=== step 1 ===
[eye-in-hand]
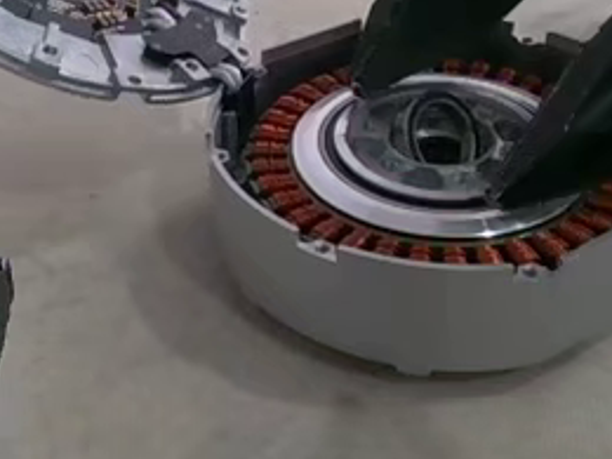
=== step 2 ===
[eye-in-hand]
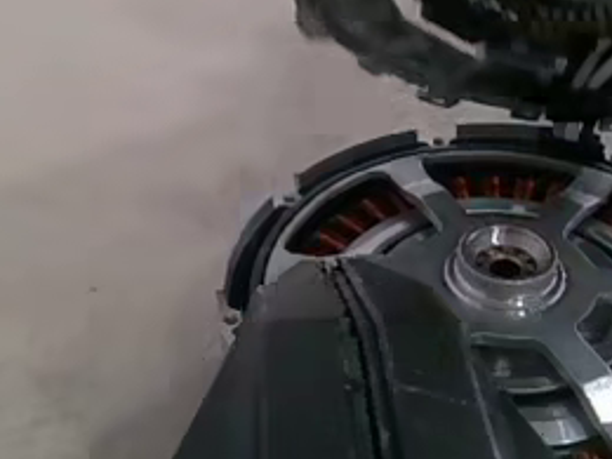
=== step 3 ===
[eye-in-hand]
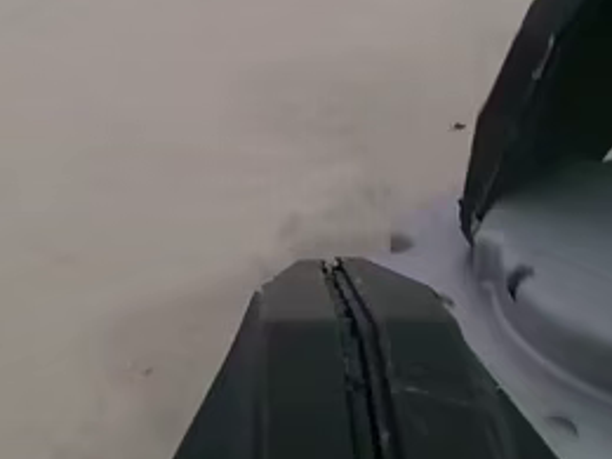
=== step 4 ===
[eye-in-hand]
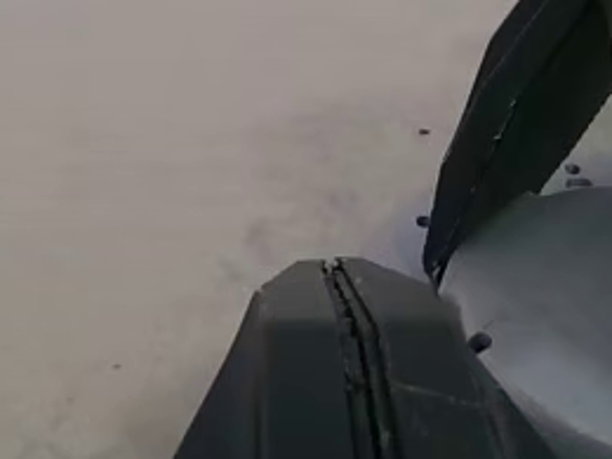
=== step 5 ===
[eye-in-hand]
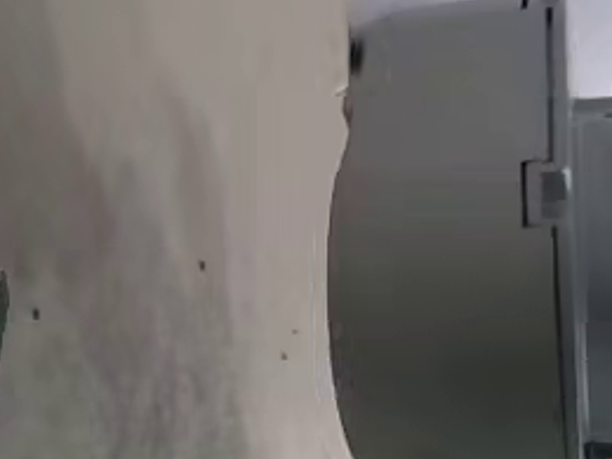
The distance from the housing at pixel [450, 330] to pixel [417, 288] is 0.6cm.
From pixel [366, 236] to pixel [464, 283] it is 1.2cm.
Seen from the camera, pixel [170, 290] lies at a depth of 25.0cm.
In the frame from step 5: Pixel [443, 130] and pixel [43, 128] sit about 9.6cm from each other.
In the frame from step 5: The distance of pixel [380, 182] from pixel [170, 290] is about 15.0cm.
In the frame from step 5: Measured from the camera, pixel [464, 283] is 10.3cm away.
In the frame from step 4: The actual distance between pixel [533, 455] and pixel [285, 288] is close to 2.6cm.
